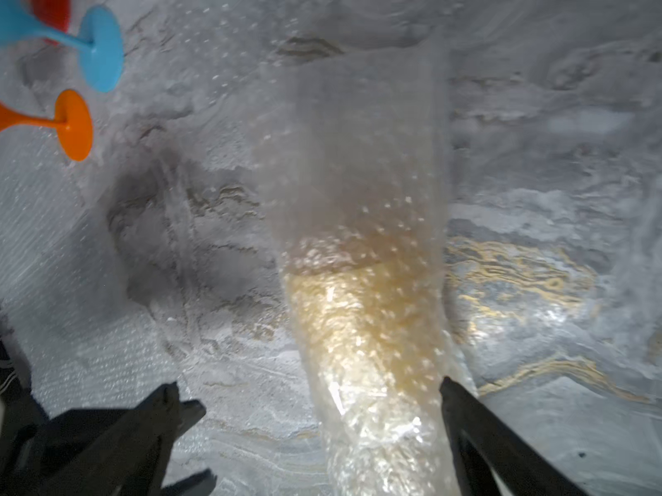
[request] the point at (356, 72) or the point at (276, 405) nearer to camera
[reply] the point at (356, 72)
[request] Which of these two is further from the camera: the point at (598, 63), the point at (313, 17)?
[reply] the point at (313, 17)
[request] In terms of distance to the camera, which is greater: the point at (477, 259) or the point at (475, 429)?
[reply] the point at (477, 259)
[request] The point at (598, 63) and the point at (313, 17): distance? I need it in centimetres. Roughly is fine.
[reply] 17 centimetres
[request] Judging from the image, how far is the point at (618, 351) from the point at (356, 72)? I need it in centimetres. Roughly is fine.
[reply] 23 centimetres
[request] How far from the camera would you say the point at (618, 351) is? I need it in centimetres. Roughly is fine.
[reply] 17 centimetres
